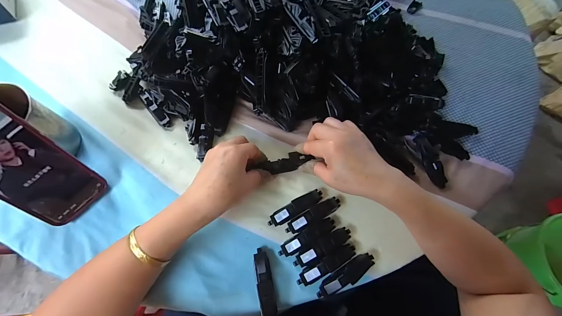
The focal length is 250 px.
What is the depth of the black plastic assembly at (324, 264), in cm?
30.0
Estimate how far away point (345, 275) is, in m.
0.290
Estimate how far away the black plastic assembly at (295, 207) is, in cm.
32.7
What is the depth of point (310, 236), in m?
0.306
